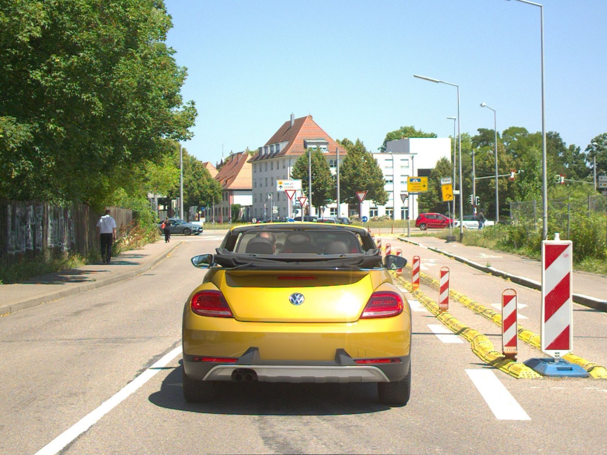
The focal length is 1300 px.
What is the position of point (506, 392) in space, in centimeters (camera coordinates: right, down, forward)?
(179, 144, 1146)

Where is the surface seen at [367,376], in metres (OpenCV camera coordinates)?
(0.45, 1.04, 9.14)

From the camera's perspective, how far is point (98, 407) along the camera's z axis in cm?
1040

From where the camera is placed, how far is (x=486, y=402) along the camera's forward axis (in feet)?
35.5

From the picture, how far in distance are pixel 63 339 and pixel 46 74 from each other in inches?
475

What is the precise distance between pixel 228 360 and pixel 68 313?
13.3 meters

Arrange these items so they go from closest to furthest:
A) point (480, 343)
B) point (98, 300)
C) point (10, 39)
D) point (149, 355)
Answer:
point (149, 355) < point (480, 343) < point (98, 300) < point (10, 39)

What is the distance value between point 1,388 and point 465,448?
4.88m

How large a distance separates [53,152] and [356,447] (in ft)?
66.9

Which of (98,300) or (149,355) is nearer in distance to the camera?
(149,355)

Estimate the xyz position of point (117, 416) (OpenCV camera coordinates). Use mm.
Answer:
(-1409, 1428, 9878)

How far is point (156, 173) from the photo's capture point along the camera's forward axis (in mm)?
43973

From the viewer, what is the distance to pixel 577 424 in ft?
31.7

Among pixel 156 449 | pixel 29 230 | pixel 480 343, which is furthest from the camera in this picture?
pixel 29 230

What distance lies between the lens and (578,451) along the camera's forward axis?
28.4 feet

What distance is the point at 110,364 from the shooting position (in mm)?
13326

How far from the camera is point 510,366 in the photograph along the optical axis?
41.8 feet

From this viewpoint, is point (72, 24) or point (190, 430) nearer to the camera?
point (190, 430)

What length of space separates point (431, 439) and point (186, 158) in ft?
135

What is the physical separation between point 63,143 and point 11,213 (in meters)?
4.67

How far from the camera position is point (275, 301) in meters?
9.33

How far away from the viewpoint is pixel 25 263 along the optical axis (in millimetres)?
33896

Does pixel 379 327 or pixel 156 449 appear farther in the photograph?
pixel 379 327
